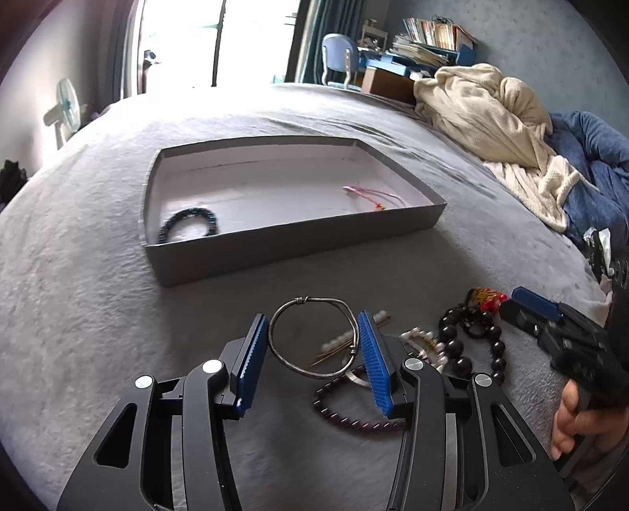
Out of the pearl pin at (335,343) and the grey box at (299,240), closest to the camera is the pearl pin.
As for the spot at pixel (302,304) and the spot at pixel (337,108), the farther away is the spot at pixel (337,108).
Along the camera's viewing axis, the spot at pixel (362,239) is 21 cm out.
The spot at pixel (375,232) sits 21 cm from the camera.
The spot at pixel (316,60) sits 169 cm from the camera.
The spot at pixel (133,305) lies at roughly 12 cm from the camera.
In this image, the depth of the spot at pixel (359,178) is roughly 32 cm.
